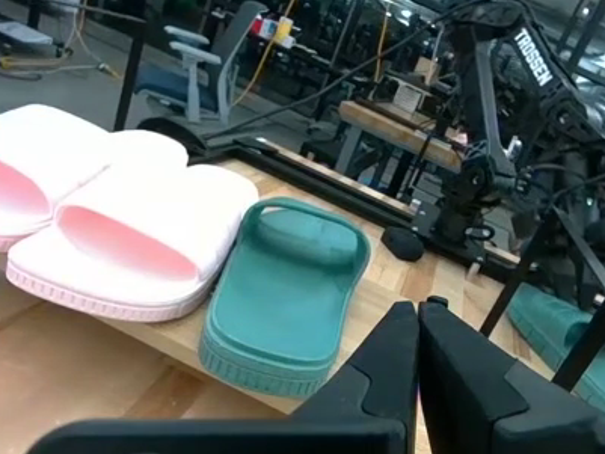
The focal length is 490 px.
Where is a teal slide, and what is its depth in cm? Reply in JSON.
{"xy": [294, 269], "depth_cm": 33.6}
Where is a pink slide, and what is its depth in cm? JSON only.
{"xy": [124, 261], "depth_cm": 28.9}
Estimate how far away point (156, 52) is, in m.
3.251
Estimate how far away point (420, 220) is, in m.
0.794
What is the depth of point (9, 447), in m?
0.235
